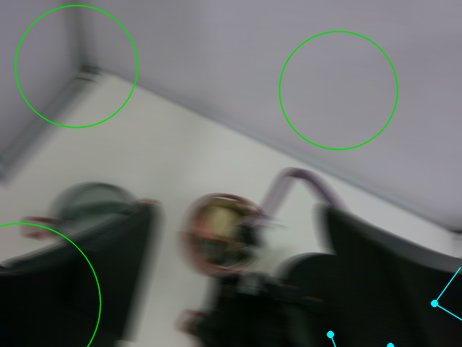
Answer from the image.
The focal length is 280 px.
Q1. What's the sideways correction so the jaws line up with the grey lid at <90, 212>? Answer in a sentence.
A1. The left/right gap between the gripper fingers and the grey lid at <90, 212> measures 10.1 inches left.

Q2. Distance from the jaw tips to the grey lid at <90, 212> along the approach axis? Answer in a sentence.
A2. Only counting the approach direction, the grey lid at <90, 212> is forward of the fingertip plane by 7.1 inches.

